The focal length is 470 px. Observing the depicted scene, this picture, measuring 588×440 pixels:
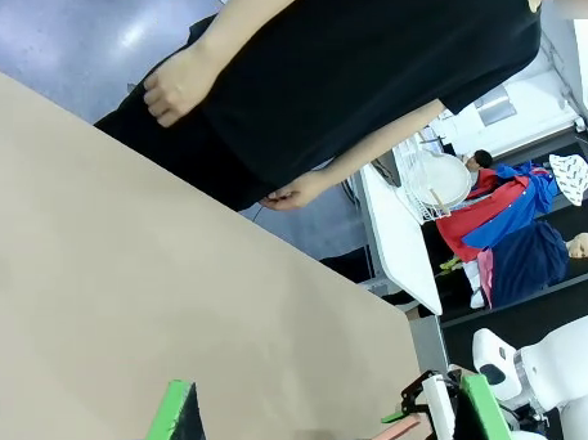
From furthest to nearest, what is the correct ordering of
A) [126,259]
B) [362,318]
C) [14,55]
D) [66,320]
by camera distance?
[14,55] → [362,318] → [126,259] → [66,320]

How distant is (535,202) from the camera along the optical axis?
212.0 cm

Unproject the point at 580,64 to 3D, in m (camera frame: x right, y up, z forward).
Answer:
(2.438, 1.400, 3.356)

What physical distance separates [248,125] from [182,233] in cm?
21.7

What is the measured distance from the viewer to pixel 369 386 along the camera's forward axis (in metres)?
0.88

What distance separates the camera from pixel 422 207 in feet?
6.22

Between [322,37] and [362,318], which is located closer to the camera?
[322,37]

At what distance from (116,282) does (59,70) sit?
1580 millimetres

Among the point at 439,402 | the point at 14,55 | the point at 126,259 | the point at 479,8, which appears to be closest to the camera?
the point at 126,259

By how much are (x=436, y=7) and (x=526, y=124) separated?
13.356 feet

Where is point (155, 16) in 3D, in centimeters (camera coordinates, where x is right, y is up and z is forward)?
(-79.1, 116.1, 240.5)

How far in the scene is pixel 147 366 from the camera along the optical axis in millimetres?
450

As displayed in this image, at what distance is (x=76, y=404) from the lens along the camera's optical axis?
1.183 ft

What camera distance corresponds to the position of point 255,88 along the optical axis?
2.222 ft

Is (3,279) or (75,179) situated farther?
(75,179)

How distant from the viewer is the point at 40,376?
34.2 centimetres

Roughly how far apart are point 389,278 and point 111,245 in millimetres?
981

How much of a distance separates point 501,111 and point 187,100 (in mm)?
4249

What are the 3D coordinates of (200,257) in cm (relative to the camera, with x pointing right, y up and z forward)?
(-12.2, -4.8, 59.6)

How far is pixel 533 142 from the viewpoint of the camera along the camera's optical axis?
161.62 inches

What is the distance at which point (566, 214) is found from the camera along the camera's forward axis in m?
3.82

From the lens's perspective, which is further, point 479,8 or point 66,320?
point 479,8

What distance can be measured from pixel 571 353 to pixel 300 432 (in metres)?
0.39
